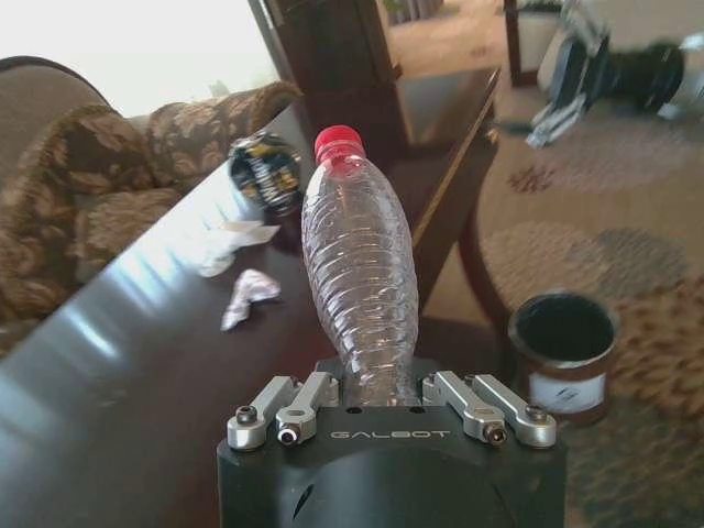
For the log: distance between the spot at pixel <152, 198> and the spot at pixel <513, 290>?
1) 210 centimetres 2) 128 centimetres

2)

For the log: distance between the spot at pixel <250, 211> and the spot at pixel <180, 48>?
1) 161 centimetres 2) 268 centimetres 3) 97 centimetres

2)

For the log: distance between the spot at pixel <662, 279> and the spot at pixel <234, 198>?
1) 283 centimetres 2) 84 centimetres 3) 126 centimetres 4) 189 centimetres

3)

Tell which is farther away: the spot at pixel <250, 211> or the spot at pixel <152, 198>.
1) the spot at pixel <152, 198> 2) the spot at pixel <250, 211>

1)

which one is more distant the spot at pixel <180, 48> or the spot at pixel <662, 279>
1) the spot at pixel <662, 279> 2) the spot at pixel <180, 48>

2)

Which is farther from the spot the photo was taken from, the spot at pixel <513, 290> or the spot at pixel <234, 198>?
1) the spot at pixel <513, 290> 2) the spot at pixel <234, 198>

1)

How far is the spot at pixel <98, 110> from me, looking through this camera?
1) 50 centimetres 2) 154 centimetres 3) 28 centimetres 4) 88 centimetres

2)

